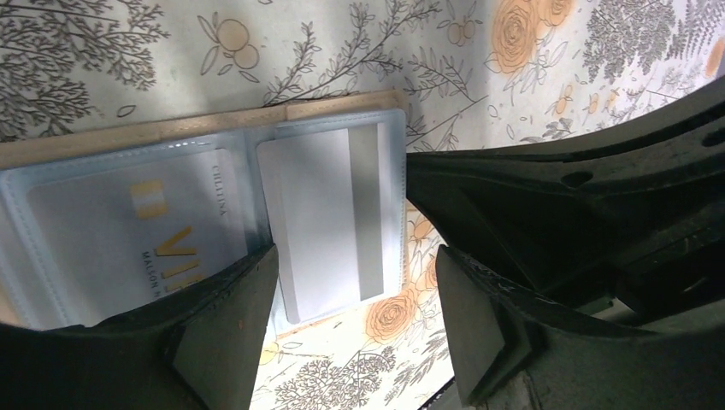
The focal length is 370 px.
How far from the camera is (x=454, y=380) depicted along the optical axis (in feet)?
0.960

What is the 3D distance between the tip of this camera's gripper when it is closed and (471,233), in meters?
0.049

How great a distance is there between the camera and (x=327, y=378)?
204 millimetres

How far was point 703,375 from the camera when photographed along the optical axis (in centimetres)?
3.8

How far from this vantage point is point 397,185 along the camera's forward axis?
0.543ft

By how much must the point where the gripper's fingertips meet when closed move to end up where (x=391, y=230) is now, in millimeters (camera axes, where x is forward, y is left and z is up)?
(22, -15, 9)

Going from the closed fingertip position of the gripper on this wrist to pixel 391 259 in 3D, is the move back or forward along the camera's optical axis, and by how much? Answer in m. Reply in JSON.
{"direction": "forward", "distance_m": 0.030}

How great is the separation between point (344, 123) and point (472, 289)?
81 millimetres

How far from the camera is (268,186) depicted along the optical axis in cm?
14.0

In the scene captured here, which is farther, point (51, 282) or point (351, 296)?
point (351, 296)

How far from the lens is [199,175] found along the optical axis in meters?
0.126

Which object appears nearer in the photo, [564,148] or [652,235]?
[652,235]

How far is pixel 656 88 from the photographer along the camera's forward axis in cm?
33.5

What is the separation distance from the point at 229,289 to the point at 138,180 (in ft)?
0.170

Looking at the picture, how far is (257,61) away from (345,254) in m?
0.086

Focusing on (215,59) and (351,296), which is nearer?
(215,59)

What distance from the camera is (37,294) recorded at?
0.111 m

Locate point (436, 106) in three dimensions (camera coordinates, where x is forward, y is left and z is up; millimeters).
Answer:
(183, -36, 51)

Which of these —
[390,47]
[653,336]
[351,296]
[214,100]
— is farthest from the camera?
[351,296]

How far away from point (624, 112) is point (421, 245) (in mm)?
240

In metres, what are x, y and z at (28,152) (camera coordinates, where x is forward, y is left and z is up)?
(0.100, 0.093, 0.016)

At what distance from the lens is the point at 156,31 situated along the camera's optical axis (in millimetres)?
108

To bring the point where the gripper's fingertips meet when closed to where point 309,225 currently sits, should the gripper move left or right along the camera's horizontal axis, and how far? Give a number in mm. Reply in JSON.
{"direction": "left", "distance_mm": 21}

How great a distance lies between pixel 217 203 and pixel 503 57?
0.168 metres

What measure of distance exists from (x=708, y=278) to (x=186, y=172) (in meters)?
0.164

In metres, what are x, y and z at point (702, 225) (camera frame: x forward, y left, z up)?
(0.093, -0.086, -0.004)

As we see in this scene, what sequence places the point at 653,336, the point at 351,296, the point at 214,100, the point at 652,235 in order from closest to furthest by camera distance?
the point at 653,336 < the point at 652,235 < the point at 214,100 < the point at 351,296
